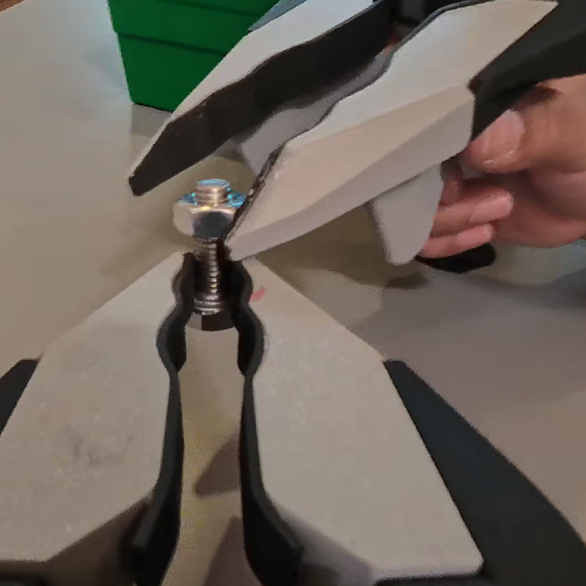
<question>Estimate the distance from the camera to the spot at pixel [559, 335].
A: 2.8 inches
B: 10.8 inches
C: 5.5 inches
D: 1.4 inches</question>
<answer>B</answer>
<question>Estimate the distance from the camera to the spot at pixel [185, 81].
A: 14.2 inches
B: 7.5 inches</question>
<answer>A</answer>
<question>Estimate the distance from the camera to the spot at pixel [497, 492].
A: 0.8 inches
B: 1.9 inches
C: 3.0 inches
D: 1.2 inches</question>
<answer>C</answer>
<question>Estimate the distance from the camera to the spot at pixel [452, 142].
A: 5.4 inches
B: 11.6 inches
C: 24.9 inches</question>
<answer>A</answer>
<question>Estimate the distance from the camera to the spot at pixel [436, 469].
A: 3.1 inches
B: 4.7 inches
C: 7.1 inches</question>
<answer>A</answer>
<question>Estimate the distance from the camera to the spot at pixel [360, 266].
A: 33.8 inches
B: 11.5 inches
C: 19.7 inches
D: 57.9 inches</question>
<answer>B</answer>
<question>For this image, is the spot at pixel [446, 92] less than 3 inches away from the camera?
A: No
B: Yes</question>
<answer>A</answer>
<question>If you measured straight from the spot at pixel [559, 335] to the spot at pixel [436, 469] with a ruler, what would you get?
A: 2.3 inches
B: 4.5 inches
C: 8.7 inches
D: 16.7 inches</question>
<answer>C</answer>
